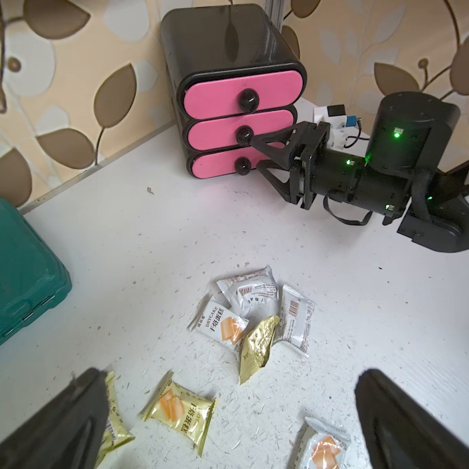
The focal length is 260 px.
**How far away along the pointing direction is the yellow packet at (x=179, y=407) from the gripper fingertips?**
That'd be 11.8cm.

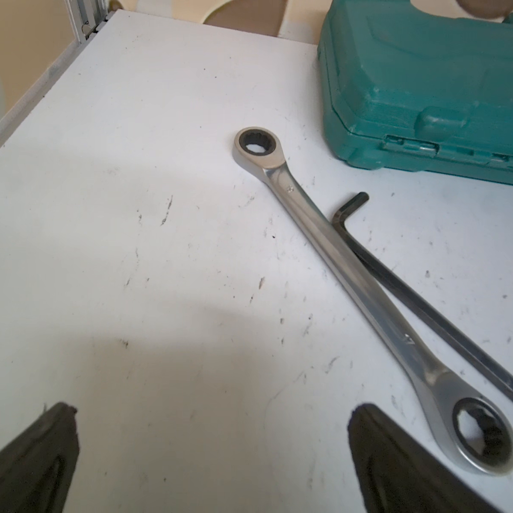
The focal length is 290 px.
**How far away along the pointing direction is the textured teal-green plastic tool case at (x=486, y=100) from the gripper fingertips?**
That'd be 14.7cm.

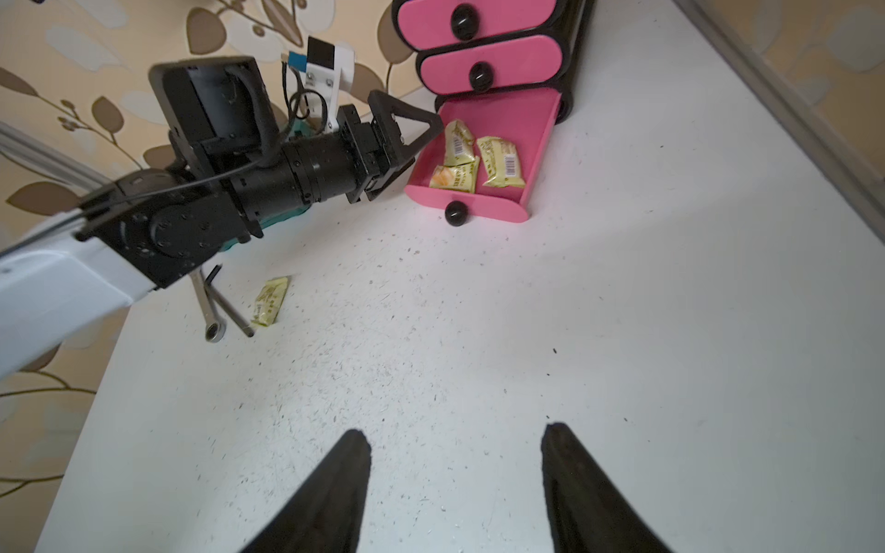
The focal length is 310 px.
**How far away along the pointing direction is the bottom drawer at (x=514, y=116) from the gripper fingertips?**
That'd be 40.8cm.

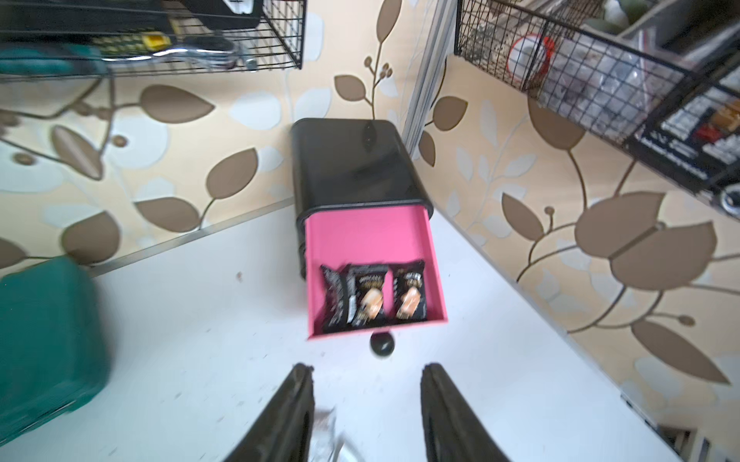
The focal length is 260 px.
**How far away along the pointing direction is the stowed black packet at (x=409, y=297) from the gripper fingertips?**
That'd be 19.8cm.

